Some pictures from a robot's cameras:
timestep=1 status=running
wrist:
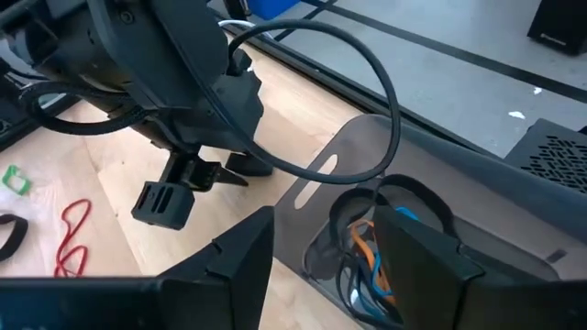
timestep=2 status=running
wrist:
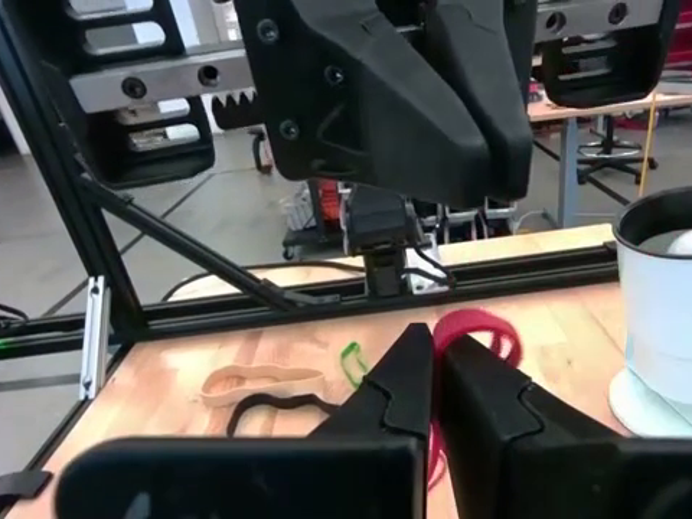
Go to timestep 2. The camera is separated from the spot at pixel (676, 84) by 197.6 cm.
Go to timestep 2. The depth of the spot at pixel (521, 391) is 6.8 cm.
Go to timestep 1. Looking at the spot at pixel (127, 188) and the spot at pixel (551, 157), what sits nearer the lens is the spot at pixel (127, 188).
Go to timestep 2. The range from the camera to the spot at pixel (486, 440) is 6.5 cm.
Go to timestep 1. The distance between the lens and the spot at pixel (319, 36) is 192.3 cm.
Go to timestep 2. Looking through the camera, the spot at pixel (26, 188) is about 541.1 cm away.
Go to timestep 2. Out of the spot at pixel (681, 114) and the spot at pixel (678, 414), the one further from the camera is the spot at pixel (681, 114).
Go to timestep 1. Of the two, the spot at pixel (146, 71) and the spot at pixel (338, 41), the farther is the spot at pixel (338, 41).
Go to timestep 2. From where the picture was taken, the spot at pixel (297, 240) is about 278.5 cm away.
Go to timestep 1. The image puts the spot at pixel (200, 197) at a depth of 34.0 cm.
